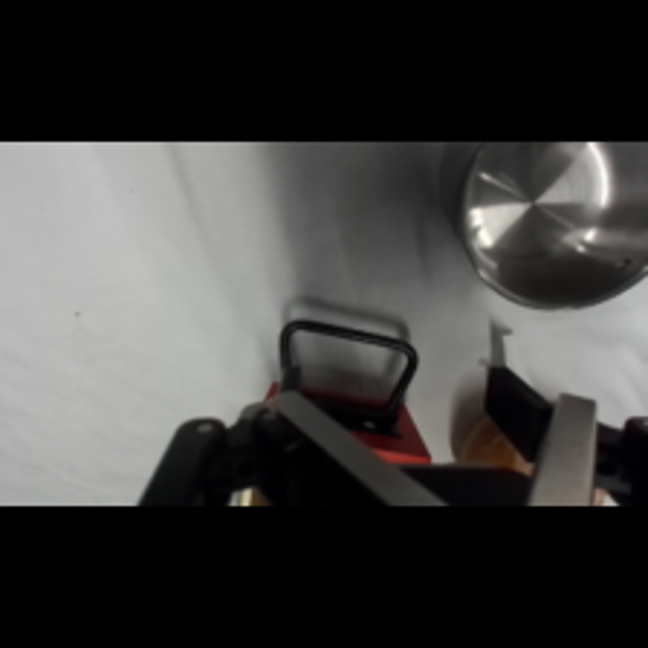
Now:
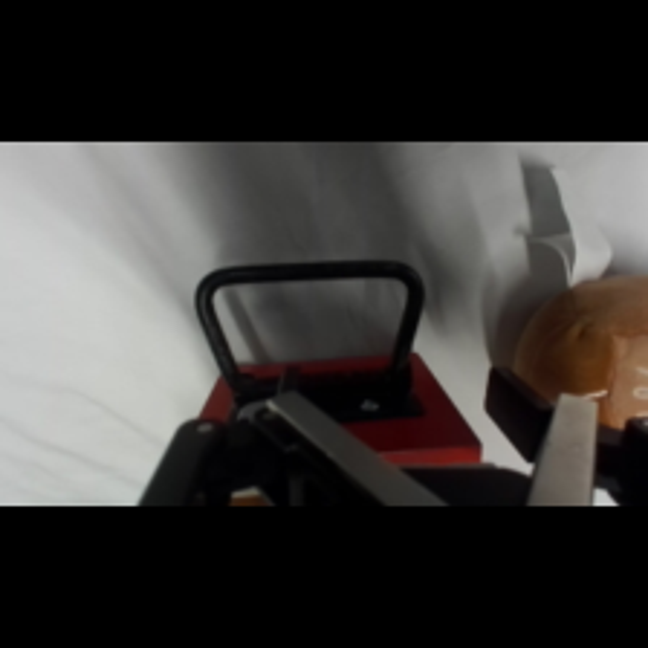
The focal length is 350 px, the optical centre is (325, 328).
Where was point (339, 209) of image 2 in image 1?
[369, 324]
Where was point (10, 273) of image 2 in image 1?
[152, 316]
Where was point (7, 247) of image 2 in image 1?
[156, 300]
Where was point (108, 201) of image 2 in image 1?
[227, 288]
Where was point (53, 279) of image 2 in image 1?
[177, 325]
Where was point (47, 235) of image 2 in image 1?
[183, 299]
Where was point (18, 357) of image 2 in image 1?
[136, 367]
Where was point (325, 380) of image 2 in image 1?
hidden
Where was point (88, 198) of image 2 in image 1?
[216, 284]
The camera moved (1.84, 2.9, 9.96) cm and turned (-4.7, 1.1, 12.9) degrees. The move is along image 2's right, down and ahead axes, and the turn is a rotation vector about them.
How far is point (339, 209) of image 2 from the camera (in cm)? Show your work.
Match in image 1: (369, 324)
Lens distortion: small
Corrected for the turn = (369, 324) rotated by (4.7, -1.1, -12.9) degrees = (357, 286)
Shift in y = 286 - 209 = 77 px
Pixels from centre = 286 - 328 = -42 px
Depth = (focal length · move down - pixels from centre · move ahead) / shift = (350 · 2.9 - (-42) · 9.96) / 77 = (1015 - (-418.32)) / 77 = 1433.32 / 77 = 18.6 cm
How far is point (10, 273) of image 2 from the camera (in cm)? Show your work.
Match in image 1: (152, 316)
Lens distortion: small
Corrected for the turn = (152, 316) rotated by (4.7, -1.1, -12.9) degrees = (142, 327)
Shift in x = 142 - 10 = 132 px
Pixels from centre = 142 - 325 = -183 px
Depth = (focal length · move right - pixels from centre · move ahead) / shift = (350 · 1.84 - (-183) · 9.96) / 132 = (644 - (-1822.68)) / 132 = 2466.68 / 132 = 18.7 cm
